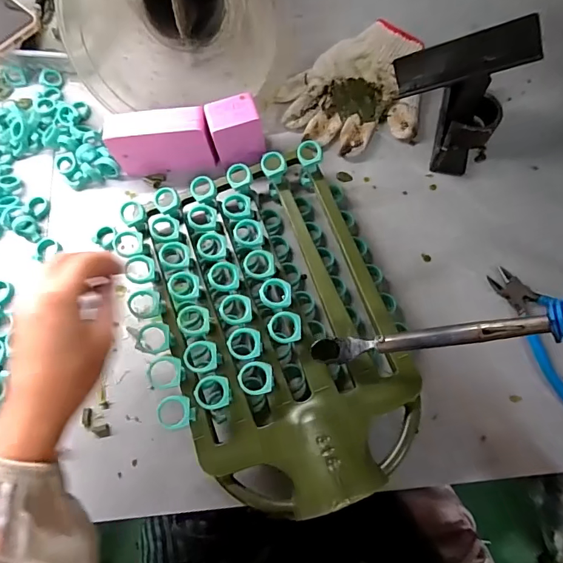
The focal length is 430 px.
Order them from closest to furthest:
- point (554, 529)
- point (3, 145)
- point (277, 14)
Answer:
point (277, 14) → point (3, 145) → point (554, 529)

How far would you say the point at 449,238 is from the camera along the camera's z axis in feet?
1.500

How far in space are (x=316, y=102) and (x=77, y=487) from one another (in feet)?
1.590

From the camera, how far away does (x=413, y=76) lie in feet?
1.509

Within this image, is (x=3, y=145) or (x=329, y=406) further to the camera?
(x=3, y=145)

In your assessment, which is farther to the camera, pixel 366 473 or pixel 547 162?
pixel 547 162

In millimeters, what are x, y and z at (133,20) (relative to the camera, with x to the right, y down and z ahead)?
(-167, -295, 480)

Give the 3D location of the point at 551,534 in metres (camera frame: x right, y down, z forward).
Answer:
(0.554, 0.519, 0.872)

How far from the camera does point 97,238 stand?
0.475m

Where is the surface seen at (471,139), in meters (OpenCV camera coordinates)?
(0.220, -0.164, 0.491)

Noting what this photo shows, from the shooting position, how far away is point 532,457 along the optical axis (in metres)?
0.379

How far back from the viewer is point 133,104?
1.549 ft

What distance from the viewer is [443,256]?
44.9 centimetres

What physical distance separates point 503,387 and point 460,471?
0.088 m

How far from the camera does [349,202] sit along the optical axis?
1.573 ft

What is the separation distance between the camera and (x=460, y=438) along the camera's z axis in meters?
0.393

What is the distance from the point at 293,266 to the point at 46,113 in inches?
14.56

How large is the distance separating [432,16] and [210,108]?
400 mm

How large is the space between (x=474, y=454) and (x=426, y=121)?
37.1 centimetres

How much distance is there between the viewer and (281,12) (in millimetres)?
417

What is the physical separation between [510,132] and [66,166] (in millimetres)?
527

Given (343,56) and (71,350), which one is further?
(343,56)

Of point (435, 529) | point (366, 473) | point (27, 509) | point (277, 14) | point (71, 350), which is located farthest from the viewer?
point (435, 529)
